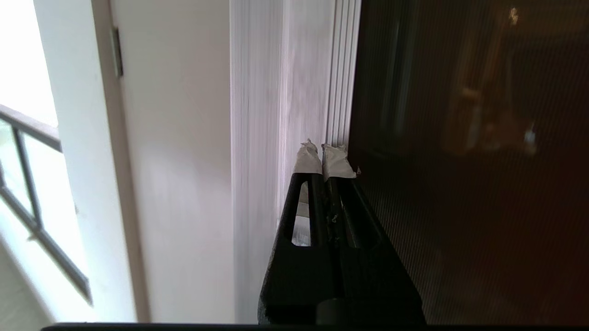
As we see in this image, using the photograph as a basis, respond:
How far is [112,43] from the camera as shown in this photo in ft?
2.577

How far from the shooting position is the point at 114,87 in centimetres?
81.8

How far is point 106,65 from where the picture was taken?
2.607 ft
